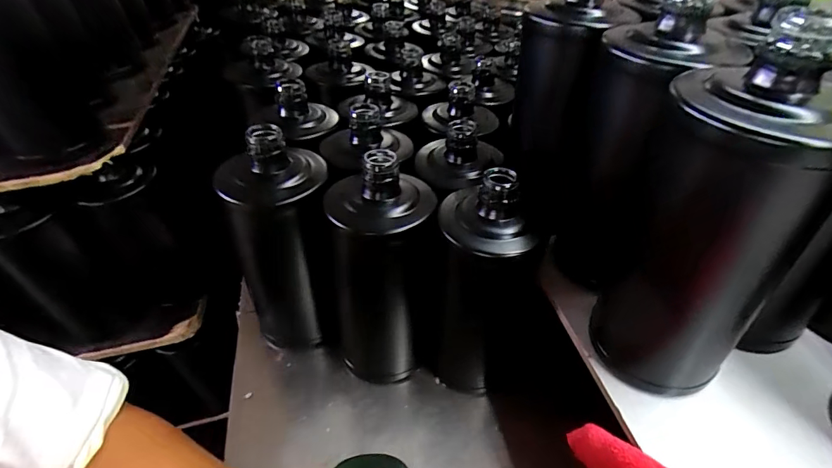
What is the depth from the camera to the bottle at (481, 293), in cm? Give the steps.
Opposite edges: (491, 168), (485, 391)
Actual size across the line of sight ≈ 17.4 cm
Size in pixels = √((491 − 485)² + (391 − 168)²) = 223 px
Focal length ≈ 430 px
Depth = focal length × actual size / size in pixels = 430 × 17.4 / 223 = 33.6 cm
